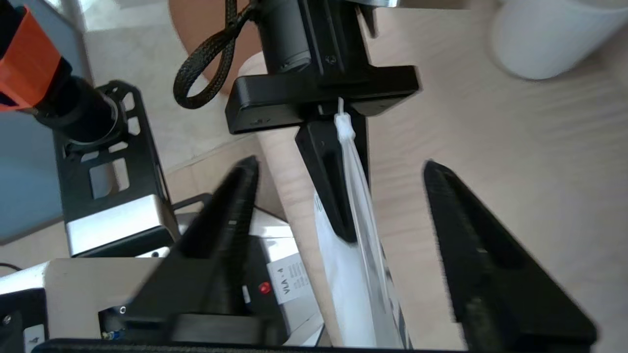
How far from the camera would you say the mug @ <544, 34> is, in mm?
Roughly 276 mm.
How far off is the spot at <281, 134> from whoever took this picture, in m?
Maybe 0.336 m.
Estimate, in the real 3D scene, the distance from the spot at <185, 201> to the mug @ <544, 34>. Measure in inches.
About 35.4 in.
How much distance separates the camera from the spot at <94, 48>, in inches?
Depth: 58.1 in.
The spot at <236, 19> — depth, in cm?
17.7 cm, roughly.
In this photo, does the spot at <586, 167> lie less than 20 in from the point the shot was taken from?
yes
